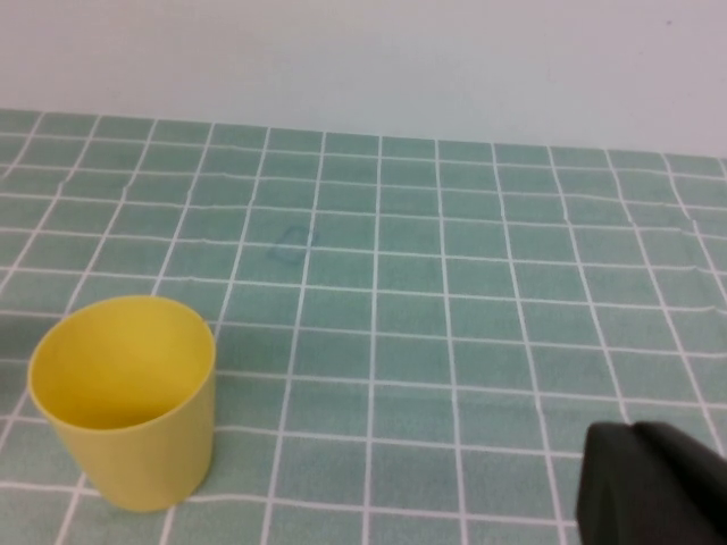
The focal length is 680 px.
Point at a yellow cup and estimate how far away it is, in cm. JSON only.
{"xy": [125, 399], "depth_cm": 35.4}
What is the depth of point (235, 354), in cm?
41.8
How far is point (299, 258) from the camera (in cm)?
48.7
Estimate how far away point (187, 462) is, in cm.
32.3
